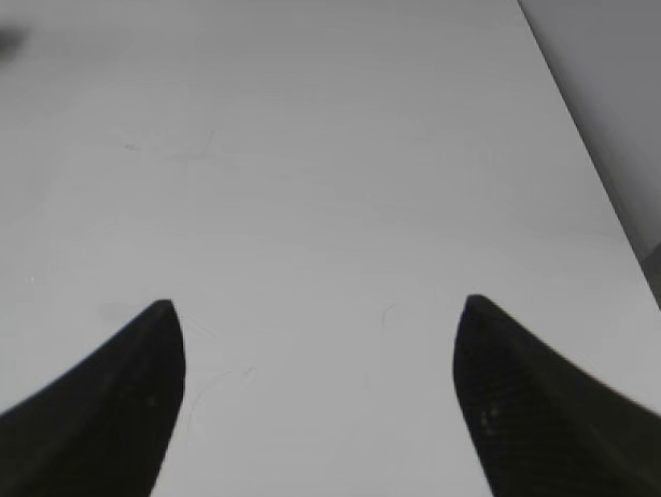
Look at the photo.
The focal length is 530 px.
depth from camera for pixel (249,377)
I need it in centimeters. About 33.9 cm
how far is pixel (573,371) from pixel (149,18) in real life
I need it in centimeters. About 57.8 cm
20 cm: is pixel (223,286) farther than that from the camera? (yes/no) Yes
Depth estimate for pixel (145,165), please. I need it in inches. About 17.1 in
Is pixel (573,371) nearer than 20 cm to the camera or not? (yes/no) Yes
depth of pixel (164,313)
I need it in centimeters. About 10.9 cm
